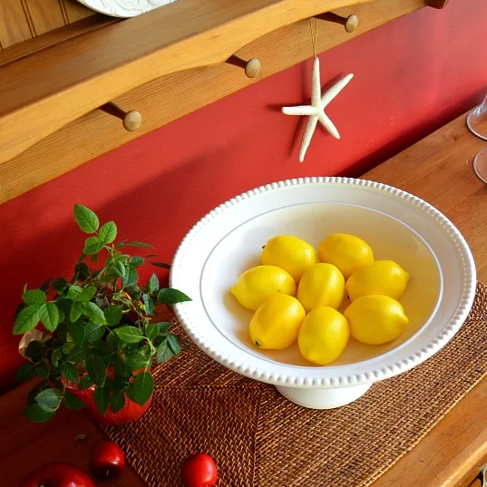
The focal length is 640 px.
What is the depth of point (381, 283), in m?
0.89
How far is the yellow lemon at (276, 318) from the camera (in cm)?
84.5
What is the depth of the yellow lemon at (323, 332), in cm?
82.8
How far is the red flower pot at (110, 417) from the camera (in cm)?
90.1
